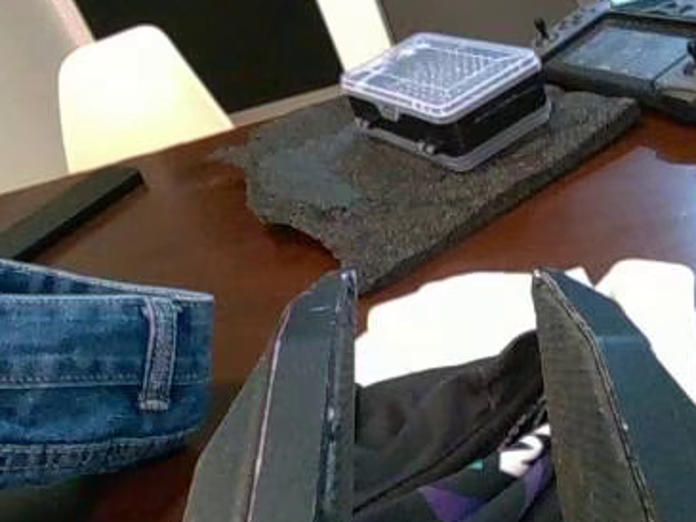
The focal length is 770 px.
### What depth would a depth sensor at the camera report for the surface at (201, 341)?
39.4 centimetres.

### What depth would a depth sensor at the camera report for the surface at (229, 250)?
60.1 centimetres.

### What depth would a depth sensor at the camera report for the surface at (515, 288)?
36.8 centimetres.

